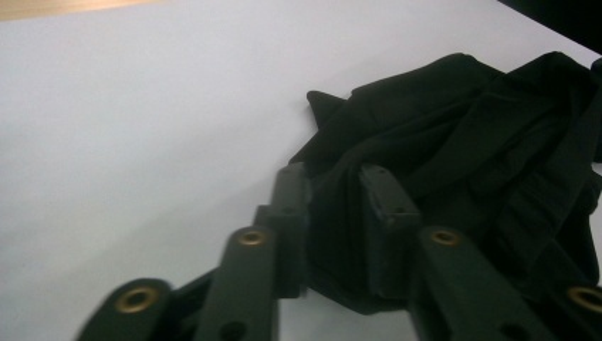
The depth at the surface at (537, 182) is 17.1 cm.
The distance from the camera to the black cloth @ (460, 128) is 17.6 cm.
The estimated depth of the surface at (271, 78) from the camera is 25.3 cm.
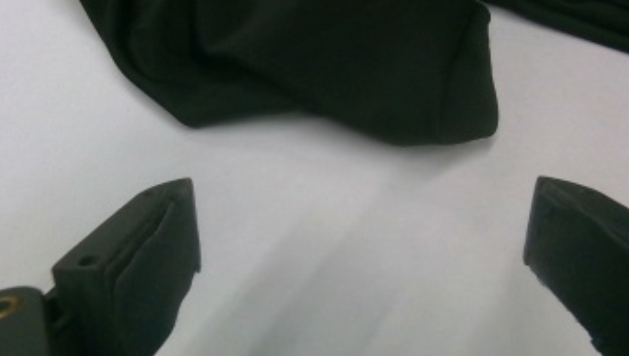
The depth at the folded hem @ (445, 98) is 15.8 cm.
The distance from the camera to the surface at (548, 338) is 13.1 cm.
The estimated depth of the surface at (532, 87) from the camera is 18.6 cm.
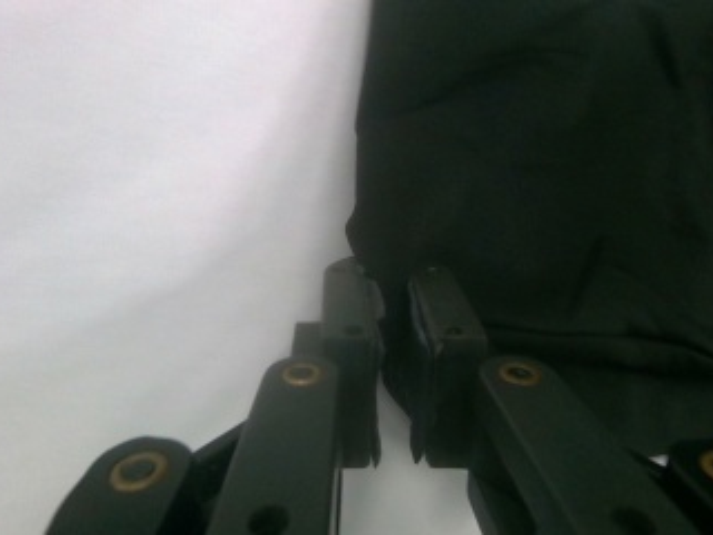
The depth at the cloth @ (587, 168) is 16.8 cm.
The distance from the camera to the surface at (192, 163) is 12.7 cm.
The estimated depth of the surface at (177, 157) from the camera is 12.6 cm.
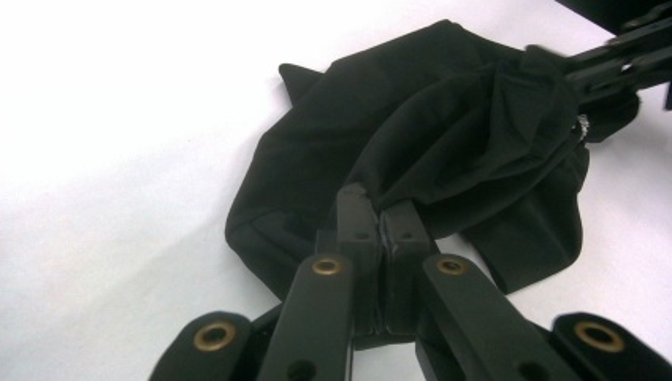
The depth at the surface at (465, 97) is 18.4 cm.
The distance from the camera to the cloth @ (442, 126) is 17.5 cm.
The estimated depth of the surface at (534, 35) from the camera is 36.6 cm.
